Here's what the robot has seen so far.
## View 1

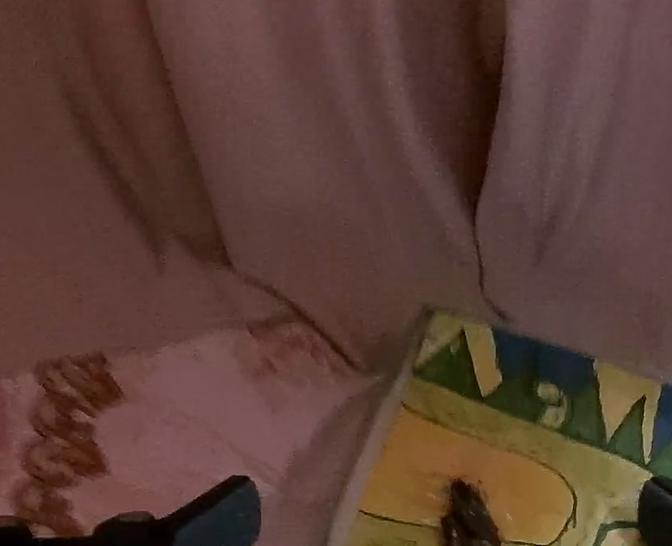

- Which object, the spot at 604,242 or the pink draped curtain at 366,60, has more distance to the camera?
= spot at 604,242
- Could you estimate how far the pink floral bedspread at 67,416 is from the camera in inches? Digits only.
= 11.3
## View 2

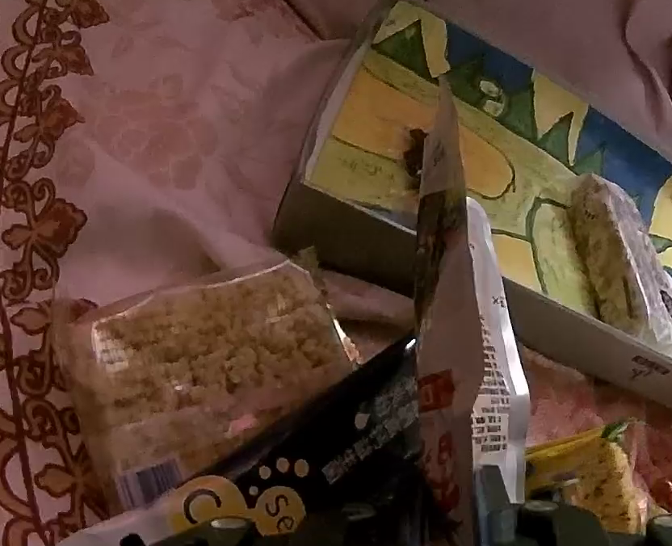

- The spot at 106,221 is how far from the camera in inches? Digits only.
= 8.1
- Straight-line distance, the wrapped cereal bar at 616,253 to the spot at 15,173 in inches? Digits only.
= 11.8
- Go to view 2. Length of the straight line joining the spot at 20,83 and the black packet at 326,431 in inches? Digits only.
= 8.0
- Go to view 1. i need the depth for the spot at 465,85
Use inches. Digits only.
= 17.1
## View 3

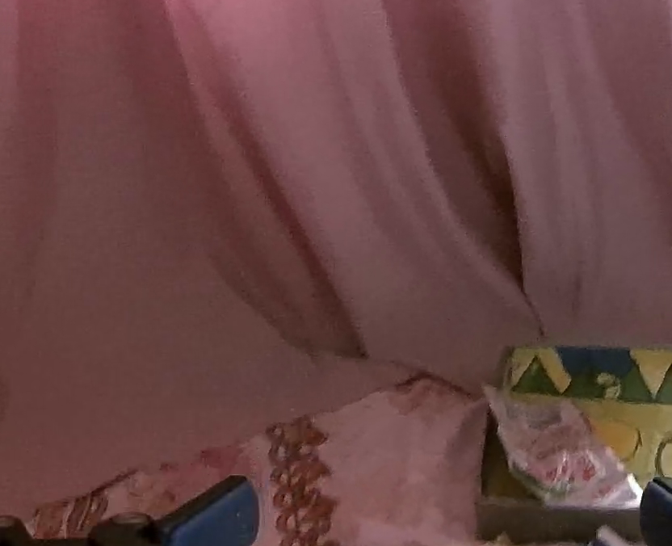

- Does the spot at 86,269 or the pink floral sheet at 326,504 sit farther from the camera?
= spot at 86,269
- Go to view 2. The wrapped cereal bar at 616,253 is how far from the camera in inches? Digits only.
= 12.1
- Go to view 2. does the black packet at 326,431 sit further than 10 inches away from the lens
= no
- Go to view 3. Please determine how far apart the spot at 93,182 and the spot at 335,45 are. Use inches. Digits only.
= 10.1
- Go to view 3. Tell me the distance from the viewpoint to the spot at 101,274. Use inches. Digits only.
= 21.0
